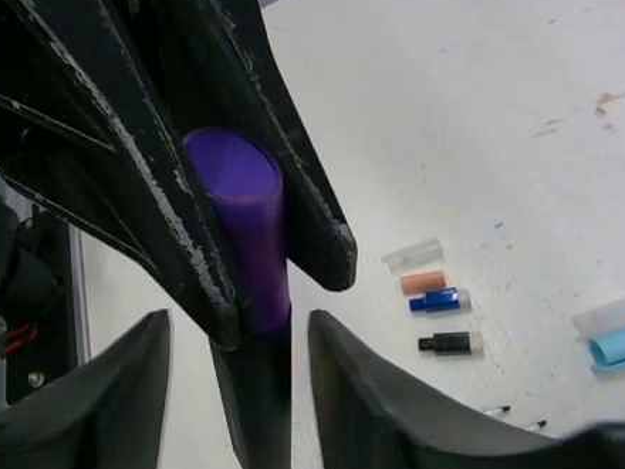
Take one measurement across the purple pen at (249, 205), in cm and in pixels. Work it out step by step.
Actual size ≈ 3.6 cm
Endpoints: (221, 128), (289, 313)
Apparent size = √((289 − 221)² + (313 − 128)²) = 197 px
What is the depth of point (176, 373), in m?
0.45
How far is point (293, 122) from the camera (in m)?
0.09
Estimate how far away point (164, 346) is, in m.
0.12
